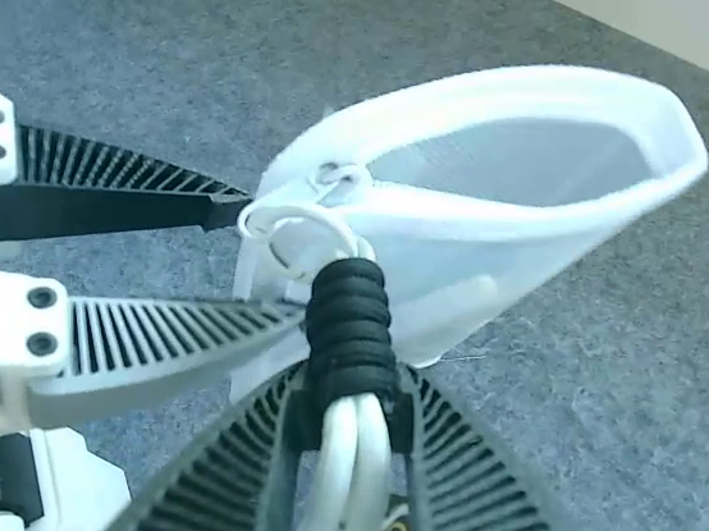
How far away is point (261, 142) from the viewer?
0.44 meters

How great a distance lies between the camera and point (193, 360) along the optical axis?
136mm

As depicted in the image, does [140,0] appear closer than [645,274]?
No

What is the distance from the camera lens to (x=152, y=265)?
38.6cm

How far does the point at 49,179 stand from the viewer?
144 mm

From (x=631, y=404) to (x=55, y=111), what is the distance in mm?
464

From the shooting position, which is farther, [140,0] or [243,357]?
[140,0]

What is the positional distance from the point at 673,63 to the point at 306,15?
31.1 cm

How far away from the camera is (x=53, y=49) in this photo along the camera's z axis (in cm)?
51.4

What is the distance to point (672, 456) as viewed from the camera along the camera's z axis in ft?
0.97

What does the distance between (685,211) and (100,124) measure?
1.416ft

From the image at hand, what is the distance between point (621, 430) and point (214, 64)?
40.9 cm

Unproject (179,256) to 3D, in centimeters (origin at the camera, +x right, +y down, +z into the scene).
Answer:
(-11.5, -0.6, 38.8)

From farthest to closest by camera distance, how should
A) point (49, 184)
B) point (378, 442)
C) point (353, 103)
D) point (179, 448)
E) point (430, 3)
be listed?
1. point (430, 3)
2. point (353, 103)
3. point (179, 448)
4. point (49, 184)
5. point (378, 442)

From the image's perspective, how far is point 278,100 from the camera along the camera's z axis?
1.514 ft

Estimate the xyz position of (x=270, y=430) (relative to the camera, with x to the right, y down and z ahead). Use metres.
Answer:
(-0.015, 0.029, 0.102)

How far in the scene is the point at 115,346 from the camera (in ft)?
0.43
